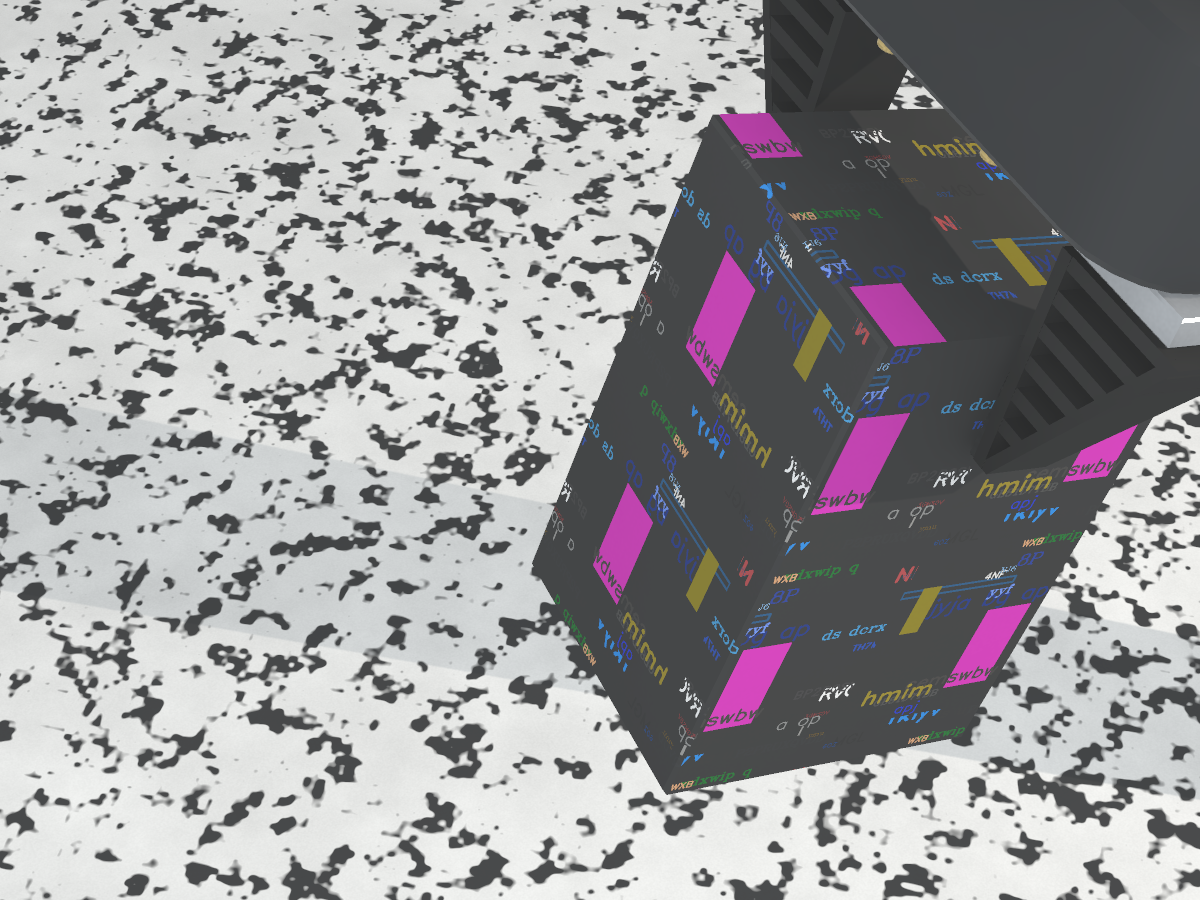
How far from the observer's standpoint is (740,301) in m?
0.44

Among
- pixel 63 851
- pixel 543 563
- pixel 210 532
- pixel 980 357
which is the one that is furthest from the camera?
pixel 210 532

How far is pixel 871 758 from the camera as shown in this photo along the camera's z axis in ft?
2.82

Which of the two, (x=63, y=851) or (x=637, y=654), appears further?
(x=63, y=851)

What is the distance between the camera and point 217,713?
34.28 inches

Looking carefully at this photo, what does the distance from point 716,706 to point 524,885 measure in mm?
372

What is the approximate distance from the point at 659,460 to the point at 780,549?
1.62 inches

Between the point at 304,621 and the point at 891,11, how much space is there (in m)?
0.53

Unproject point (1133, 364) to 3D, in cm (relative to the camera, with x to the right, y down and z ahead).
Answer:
(8.7, -1.4, 39.5)

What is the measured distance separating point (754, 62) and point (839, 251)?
778mm

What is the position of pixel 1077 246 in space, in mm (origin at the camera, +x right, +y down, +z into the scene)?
(77, -33, 390)

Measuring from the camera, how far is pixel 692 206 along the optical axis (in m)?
0.45

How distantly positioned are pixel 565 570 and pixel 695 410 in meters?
0.06

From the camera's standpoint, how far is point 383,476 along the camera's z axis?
3.158 ft

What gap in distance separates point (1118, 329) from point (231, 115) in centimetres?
79.7

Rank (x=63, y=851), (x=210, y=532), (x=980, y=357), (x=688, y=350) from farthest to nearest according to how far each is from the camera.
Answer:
(x=210, y=532), (x=63, y=851), (x=688, y=350), (x=980, y=357)

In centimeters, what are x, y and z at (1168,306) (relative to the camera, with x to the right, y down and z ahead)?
(9.1, -2.3, 38.6)

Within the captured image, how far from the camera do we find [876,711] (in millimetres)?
490

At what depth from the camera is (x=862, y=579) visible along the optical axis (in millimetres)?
451

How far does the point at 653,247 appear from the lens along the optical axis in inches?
42.25

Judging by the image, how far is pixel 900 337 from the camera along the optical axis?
406 mm

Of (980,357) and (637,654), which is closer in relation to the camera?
(980,357)
